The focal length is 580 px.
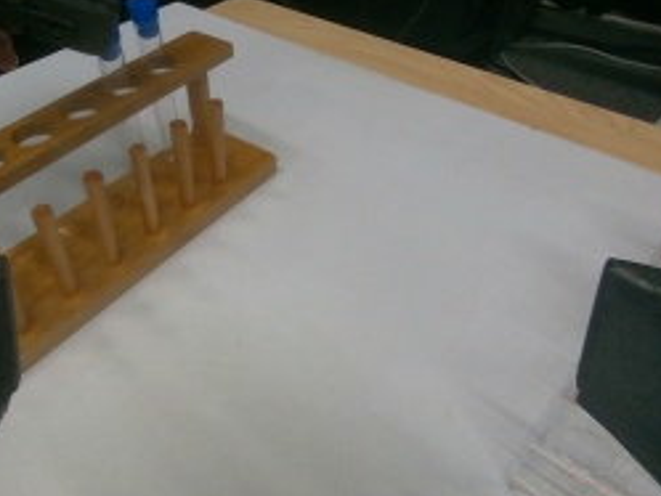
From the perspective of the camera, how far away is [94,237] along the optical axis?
0.32 m

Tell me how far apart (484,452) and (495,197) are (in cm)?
17.8

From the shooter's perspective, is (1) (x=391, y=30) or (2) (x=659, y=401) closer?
(2) (x=659, y=401)

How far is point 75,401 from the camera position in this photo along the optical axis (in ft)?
0.85

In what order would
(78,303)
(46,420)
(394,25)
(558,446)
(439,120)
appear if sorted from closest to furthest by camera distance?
(558,446) → (46,420) → (78,303) → (439,120) → (394,25)

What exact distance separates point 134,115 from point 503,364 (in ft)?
0.76

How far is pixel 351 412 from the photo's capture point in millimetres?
268

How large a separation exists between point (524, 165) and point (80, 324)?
0.30 meters

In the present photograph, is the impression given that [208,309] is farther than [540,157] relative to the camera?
No

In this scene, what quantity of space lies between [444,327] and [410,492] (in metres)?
0.09

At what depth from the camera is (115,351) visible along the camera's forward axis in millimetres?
281

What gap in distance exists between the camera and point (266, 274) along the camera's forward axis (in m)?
0.33

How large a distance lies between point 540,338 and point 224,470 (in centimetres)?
16.8

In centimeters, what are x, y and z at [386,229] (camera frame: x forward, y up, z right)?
(36.0, 1.1, 3.2)

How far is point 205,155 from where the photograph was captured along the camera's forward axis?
0.37m

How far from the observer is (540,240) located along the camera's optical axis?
359mm

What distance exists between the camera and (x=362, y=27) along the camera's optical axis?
5.232 ft

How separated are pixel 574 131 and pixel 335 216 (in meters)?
0.23

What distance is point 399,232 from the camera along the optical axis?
0.36 m

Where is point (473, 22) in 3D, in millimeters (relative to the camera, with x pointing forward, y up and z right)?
(1667, 623, 386)

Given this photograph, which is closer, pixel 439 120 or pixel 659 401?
pixel 659 401

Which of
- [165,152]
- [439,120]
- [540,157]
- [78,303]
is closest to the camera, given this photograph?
[78,303]

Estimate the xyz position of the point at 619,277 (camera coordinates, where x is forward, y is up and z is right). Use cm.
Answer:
(8.6, -0.4, 3.9)
